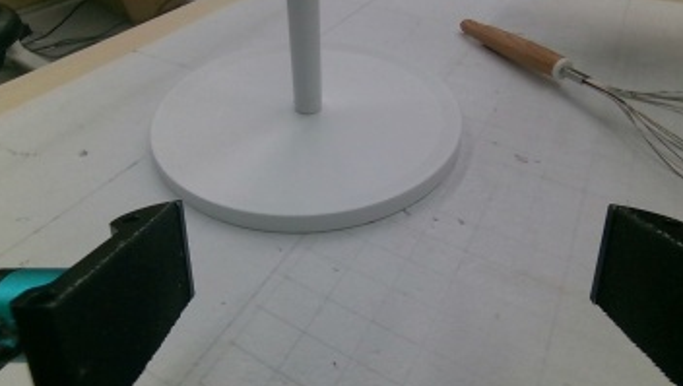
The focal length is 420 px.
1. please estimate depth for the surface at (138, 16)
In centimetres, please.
Approximately 189.7 centimeters.
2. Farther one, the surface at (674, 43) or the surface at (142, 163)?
The surface at (674, 43).
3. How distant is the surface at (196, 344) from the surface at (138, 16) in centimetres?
Approximately 209.7 centimeters.
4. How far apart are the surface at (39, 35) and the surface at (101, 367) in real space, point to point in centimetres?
Approximately 226.1 centimeters.
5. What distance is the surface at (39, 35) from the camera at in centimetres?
Approximately 181.4 centimeters.
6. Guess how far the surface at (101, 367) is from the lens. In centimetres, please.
Approximately 6.4 centimeters.
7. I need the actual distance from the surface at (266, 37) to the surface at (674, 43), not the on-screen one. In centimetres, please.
Approximately 38.9 centimeters.
